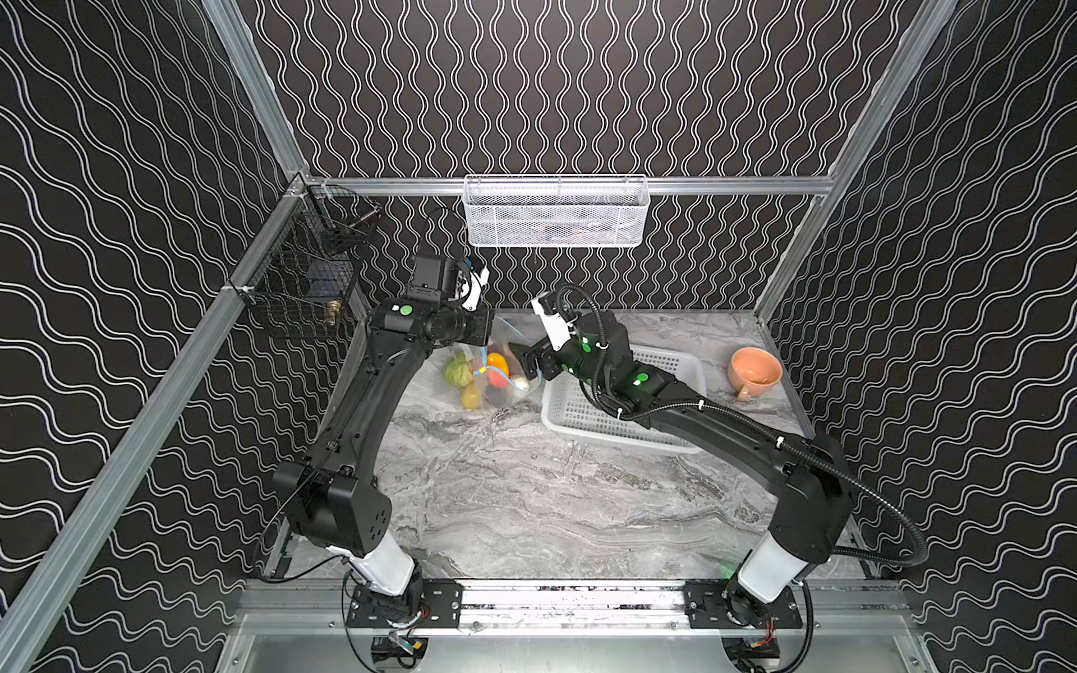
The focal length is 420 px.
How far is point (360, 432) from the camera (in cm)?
45.9
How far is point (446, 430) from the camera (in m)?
0.992
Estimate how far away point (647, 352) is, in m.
1.013
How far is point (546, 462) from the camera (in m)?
0.938
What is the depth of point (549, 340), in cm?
67.7
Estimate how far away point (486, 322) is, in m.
0.695
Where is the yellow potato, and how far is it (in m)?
(474, 395), 0.966 m
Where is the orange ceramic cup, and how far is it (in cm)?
(751, 370), 106.5 cm
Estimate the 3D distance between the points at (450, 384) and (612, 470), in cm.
43.1
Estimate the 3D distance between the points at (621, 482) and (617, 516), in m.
0.077
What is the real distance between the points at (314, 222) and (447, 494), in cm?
68.6
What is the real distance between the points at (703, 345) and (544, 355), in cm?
65.8
